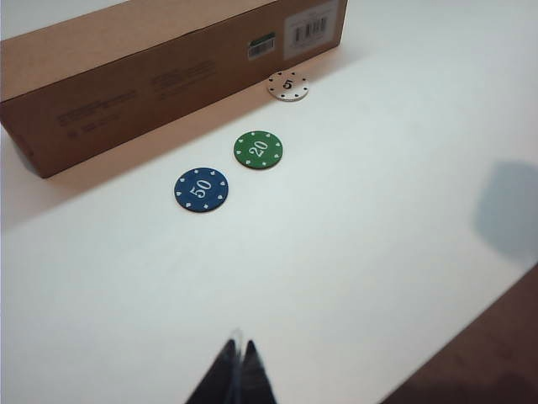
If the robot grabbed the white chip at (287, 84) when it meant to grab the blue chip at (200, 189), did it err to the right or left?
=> right
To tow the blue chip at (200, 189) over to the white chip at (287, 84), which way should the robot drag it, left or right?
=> right
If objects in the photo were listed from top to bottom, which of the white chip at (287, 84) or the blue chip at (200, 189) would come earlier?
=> the white chip
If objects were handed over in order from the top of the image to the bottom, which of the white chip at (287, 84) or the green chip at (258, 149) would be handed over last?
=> the green chip
